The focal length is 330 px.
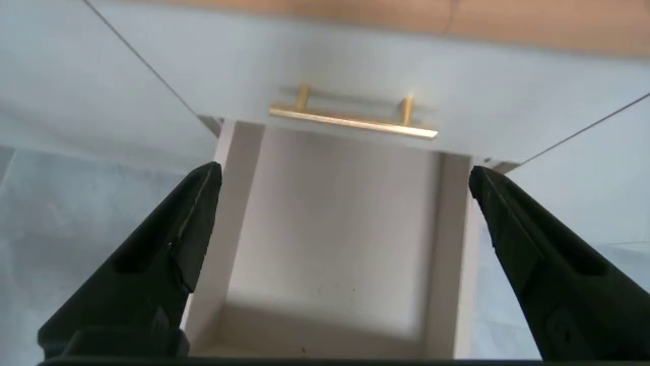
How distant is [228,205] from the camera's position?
0.495 m

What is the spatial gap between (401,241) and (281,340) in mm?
259

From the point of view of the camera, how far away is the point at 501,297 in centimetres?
83.2

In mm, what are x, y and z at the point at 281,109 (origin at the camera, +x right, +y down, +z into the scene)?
(-38, -67, 298)

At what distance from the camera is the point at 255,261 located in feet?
1.878

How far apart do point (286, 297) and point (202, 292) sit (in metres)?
0.152

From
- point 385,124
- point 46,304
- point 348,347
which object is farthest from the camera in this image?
point 46,304

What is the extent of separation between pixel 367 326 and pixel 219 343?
0.818 ft

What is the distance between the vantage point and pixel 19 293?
919 mm

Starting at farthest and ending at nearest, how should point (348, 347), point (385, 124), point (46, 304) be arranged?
point (46, 304), point (348, 347), point (385, 124)

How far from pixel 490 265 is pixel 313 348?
1.776 ft

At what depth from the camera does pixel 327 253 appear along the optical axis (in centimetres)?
57.0

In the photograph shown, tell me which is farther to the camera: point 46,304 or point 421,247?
point 46,304

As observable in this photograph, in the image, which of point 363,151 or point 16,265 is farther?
point 16,265

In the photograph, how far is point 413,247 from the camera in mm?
551

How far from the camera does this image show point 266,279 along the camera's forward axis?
0.571m

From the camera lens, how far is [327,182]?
1.892ft

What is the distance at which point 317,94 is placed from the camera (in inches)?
10.87

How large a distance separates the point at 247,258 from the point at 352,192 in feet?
0.703

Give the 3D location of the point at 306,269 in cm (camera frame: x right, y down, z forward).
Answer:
(-3.0, 14.8, 56.9)

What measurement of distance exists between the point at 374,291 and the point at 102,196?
2.798ft

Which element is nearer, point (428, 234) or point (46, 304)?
point (428, 234)

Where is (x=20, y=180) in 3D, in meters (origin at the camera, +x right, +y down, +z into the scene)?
(-0.912, -0.010, 0.992)
